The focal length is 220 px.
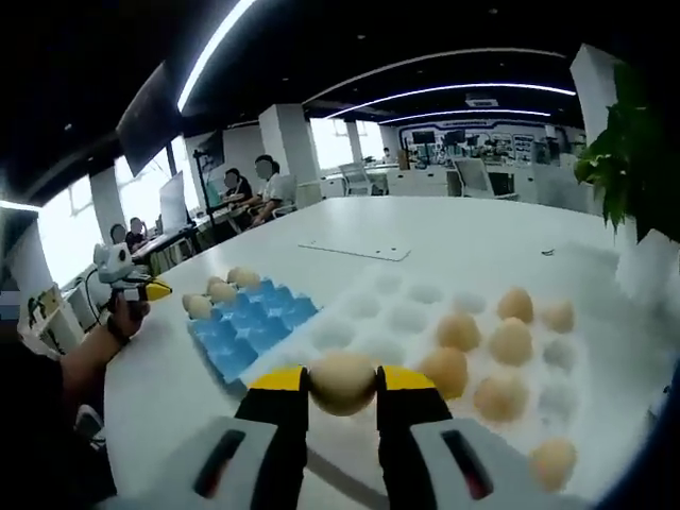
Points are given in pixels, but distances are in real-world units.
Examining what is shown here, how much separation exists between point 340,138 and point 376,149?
1.212 m

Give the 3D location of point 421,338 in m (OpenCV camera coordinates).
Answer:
(0.068, 0.065, 0.180)

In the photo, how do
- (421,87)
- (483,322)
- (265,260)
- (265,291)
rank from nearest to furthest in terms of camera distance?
1. (483,322)
2. (265,291)
3. (265,260)
4. (421,87)

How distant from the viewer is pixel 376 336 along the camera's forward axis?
0.195m

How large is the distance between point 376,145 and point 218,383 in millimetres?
7095

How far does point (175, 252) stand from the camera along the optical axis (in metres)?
1.698

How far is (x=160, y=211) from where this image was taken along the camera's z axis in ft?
2.783

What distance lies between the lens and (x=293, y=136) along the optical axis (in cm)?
391.9

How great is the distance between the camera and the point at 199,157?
5.299ft

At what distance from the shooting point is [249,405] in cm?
6.7

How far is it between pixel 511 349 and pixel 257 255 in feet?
1.896

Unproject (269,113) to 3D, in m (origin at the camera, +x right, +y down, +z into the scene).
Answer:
(-1.513, -3.063, 3.620)

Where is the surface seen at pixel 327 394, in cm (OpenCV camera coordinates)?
(-0.8, 6.2, 9.3)

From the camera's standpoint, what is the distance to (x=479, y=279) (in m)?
0.287

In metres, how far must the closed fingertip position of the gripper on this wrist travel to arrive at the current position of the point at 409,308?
0.111

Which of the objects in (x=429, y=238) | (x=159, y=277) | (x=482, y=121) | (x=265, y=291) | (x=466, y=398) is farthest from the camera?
(x=482, y=121)

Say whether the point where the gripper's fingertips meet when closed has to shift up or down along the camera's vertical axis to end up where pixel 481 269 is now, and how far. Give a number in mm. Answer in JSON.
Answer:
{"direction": "up", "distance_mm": 46}

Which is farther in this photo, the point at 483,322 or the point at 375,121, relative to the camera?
the point at 375,121

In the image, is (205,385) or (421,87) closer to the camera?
(205,385)

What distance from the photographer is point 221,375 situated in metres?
0.209

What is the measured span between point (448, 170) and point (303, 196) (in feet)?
7.712

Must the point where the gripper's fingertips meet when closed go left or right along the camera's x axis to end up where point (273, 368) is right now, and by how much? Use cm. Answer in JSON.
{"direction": "left", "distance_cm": 7.4}

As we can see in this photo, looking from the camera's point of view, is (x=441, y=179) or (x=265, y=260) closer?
(x=265, y=260)

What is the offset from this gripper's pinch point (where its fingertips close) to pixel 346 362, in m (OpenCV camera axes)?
(-0.010, -0.007, -0.027)

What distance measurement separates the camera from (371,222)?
64.5 centimetres

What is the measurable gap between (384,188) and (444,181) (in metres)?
0.950

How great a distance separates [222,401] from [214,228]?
2.189 meters
